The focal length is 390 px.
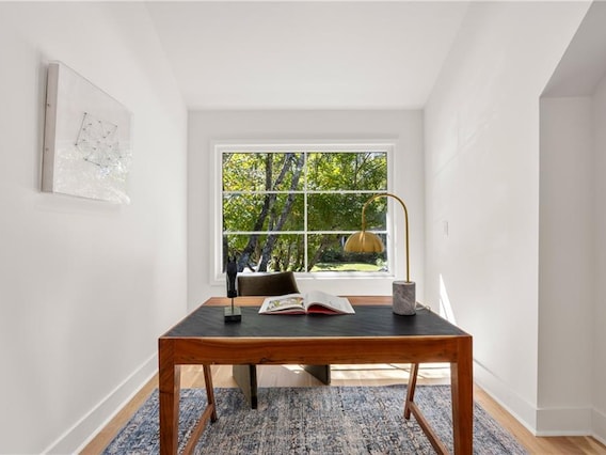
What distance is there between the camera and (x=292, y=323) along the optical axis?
1.66 metres

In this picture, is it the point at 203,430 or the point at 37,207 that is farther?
the point at 203,430

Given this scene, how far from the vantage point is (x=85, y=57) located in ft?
6.63

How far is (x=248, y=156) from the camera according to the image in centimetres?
416

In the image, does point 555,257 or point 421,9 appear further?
point 421,9

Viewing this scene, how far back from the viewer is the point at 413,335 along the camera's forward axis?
1.45 meters

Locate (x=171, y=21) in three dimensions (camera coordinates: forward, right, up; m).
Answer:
(2.98, -1.02, 1.58)

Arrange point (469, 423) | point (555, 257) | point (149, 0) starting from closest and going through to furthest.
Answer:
point (469, 423) < point (555, 257) < point (149, 0)

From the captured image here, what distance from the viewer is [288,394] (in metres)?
2.52

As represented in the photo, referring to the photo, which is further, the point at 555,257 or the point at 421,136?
the point at 421,136

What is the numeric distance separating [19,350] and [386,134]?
3464 mm

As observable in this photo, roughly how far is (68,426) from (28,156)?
1256 millimetres

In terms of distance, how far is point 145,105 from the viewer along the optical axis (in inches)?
111

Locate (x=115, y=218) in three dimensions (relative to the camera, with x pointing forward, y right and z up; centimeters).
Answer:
(233, -113, 5)

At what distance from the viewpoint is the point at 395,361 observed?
1.45 metres

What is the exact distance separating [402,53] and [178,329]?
289 centimetres

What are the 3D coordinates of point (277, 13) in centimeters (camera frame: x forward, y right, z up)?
(289, -19, 160)

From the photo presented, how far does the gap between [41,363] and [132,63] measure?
1942 millimetres

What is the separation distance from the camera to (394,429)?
2052 millimetres

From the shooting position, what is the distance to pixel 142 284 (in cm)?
275

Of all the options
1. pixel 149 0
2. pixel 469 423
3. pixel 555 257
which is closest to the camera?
pixel 469 423

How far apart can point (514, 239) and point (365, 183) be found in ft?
6.64

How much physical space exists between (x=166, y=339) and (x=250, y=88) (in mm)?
2809
